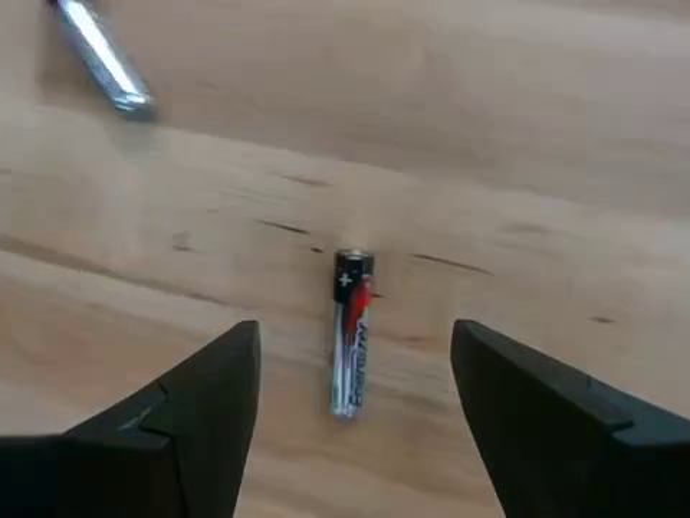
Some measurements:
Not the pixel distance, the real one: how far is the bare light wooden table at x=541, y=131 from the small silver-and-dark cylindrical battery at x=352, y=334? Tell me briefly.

roughly 7.4 centimetres

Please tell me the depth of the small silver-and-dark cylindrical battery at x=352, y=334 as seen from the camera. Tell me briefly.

About 13.4 centimetres from the camera.

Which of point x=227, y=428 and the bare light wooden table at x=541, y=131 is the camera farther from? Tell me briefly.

I think the bare light wooden table at x=541, y=131.

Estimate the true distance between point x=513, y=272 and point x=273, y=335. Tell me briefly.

Roughly 7.2 centimetres in a straight line.

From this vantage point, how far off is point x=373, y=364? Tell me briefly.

14.0 centimetres, roughly.

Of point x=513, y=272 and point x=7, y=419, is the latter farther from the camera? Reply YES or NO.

YES.

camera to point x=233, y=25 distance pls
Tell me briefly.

12.9 centimetres from the camera.

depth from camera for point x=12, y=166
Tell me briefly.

Close to 14.5 centimetres.

